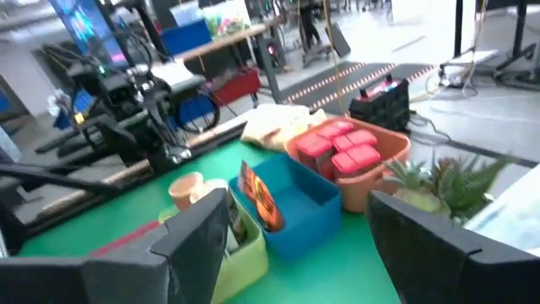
Compute the distance along the gripper's forward axis from the finger tips to the small potted succulent at (445, 190). Tell me briefly.
Roughly 180 millimetres ahead of the tips.
Test item: indicate whether the small potted succulent at (445, 190) is located left or right of the gripper. Answer in a sentence.
Pretty sure it's right.
